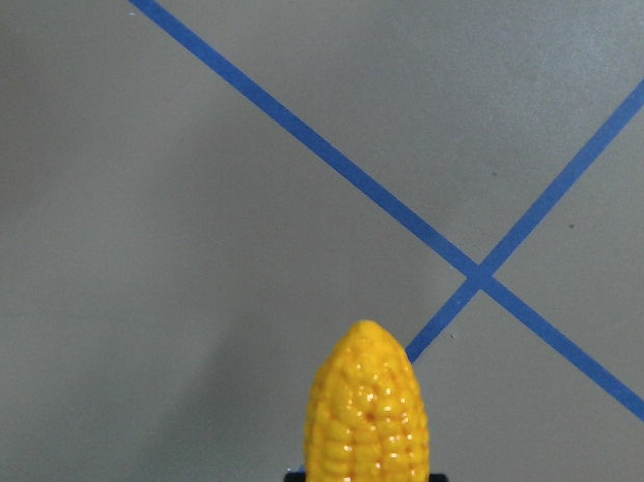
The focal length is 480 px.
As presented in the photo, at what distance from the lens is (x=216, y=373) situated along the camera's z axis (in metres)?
0.304

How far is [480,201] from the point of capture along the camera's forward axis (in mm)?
281

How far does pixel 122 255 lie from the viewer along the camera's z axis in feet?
0.984

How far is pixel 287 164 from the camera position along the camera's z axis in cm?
28.6

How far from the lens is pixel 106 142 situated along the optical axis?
0.293 m

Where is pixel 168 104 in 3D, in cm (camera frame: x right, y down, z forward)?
(-9.3, -8.3, 28.8)

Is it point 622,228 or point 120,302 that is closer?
point 622,228

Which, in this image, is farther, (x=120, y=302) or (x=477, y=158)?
(x=120, y=302)

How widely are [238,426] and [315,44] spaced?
0.794ft

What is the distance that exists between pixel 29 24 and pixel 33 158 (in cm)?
8.1

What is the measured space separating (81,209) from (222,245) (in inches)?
3.61

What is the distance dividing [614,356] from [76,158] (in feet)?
1.152

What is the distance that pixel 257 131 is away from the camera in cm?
28.6

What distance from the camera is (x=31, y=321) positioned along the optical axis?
1.015ft

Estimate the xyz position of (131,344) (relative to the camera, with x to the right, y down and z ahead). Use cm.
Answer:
(-12.2, 6.7, 30.6)

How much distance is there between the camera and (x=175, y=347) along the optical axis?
0.304 m

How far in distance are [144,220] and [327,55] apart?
15.0 cm

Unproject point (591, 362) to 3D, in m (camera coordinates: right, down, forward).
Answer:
(0.163, 0.073, 0.286)

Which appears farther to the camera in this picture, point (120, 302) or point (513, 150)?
point (120, 302)

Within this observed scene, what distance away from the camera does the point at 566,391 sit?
29.0 cm

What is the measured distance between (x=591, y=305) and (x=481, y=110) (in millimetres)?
133
